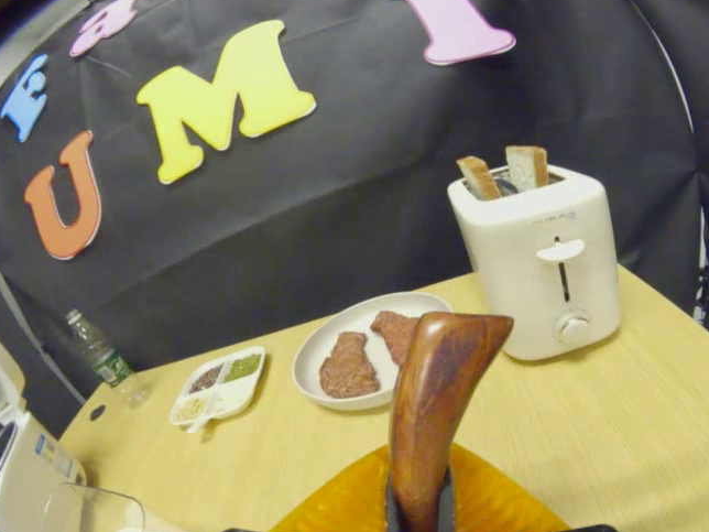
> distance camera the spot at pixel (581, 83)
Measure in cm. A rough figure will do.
48 centimetres
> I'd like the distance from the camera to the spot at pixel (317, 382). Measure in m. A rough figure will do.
0.38 metres
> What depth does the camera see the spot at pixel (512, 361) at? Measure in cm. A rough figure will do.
29 centimetres
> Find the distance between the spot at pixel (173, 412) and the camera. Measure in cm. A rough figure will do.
42 centimetres
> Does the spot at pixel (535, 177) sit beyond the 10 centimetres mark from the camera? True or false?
true
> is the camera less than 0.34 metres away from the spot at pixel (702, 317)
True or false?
false
